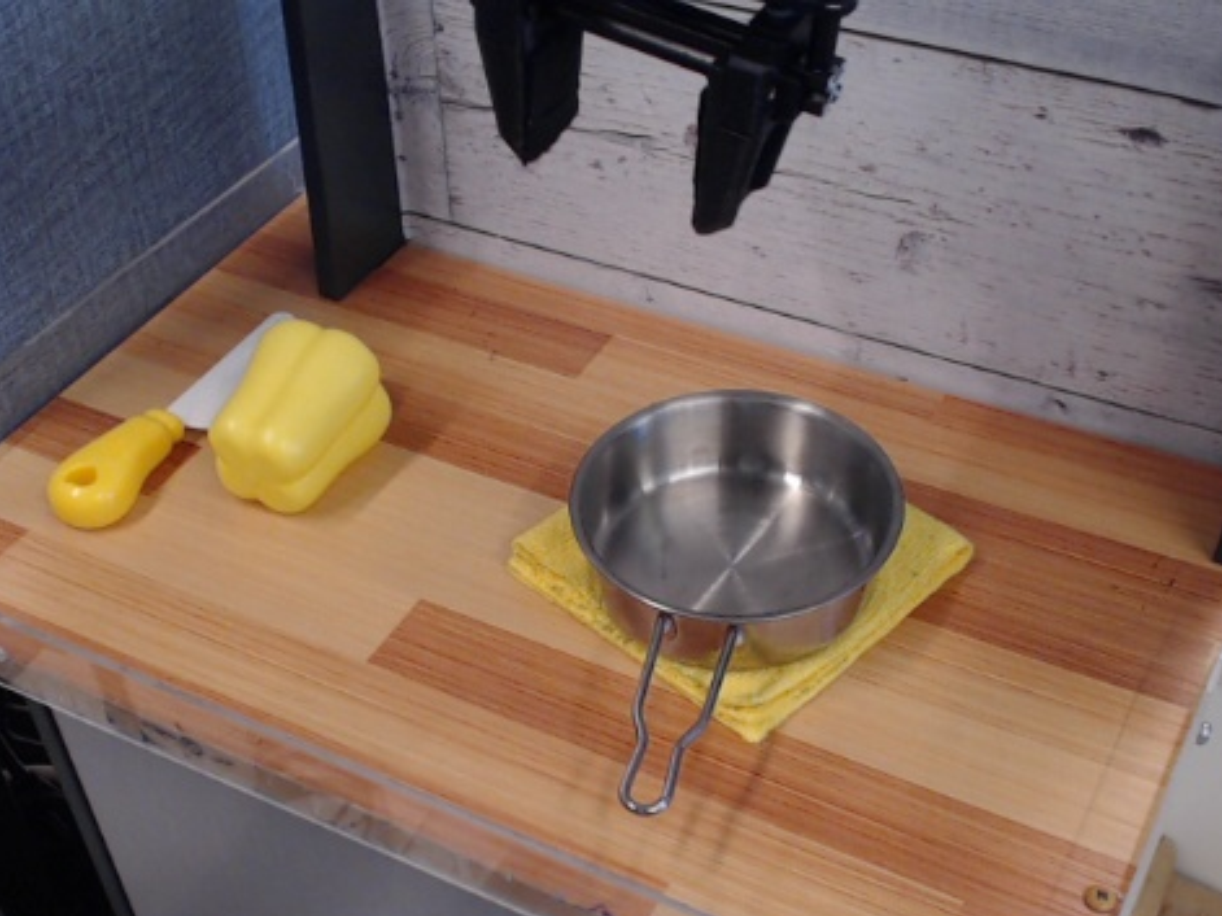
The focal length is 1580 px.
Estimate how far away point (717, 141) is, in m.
0.374
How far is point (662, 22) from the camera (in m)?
0.372
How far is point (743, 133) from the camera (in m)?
0.368
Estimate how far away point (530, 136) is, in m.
0.412
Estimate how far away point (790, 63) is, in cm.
36.3
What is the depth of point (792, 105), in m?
0.367
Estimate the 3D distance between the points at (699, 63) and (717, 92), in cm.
1.4
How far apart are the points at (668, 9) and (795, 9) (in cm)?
4.0
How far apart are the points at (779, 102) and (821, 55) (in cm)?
1.5
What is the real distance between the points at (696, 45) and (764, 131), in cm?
2.6
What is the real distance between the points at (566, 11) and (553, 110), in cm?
3.6
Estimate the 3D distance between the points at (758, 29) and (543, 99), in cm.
7.2
